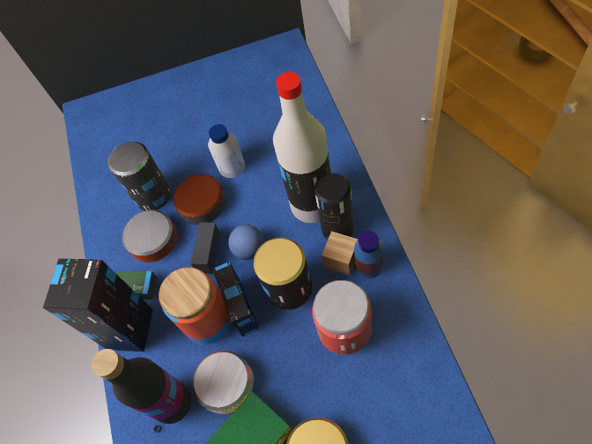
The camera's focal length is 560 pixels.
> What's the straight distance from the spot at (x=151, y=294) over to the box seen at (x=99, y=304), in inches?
around 7 inches
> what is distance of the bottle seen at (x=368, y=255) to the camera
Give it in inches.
around 32 inches
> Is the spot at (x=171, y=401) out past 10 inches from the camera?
yes
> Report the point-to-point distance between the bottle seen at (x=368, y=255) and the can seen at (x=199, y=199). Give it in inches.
around 12 inches
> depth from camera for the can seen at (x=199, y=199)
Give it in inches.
around 37 inches
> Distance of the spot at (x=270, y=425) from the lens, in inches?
around 30 inches
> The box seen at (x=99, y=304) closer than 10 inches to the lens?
no
